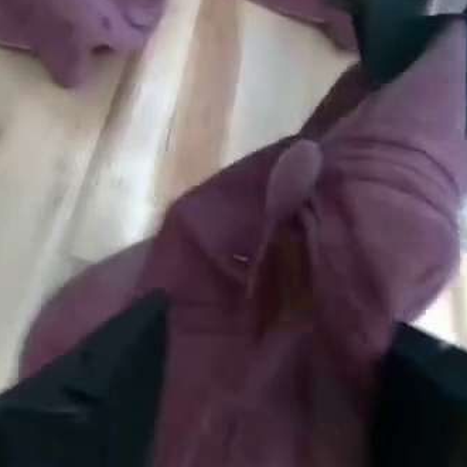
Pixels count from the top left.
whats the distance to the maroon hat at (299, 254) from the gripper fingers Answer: approximately 2.0cm
